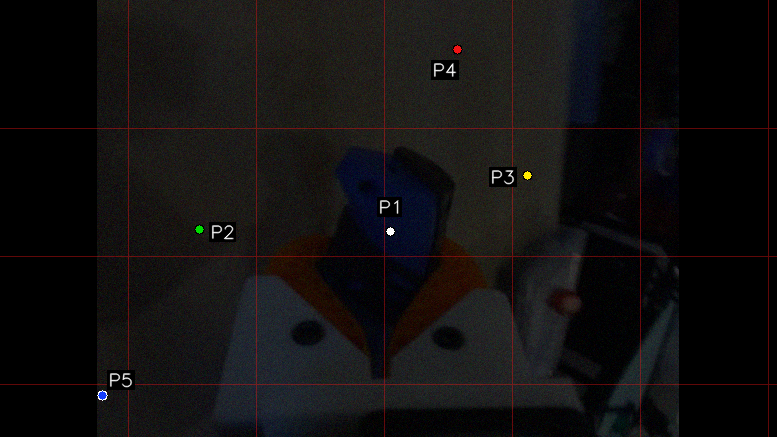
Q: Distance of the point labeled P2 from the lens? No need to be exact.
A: 18 centimeters.
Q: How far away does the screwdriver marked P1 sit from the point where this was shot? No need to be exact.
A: 16 centimeters.
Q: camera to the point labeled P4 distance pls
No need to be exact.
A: 27 centimeters.
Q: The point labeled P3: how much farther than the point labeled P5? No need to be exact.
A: 24 centimeters.
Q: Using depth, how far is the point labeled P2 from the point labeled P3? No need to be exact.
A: 31 centimeters.
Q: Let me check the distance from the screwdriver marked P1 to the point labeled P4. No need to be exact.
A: 16 centimeters.
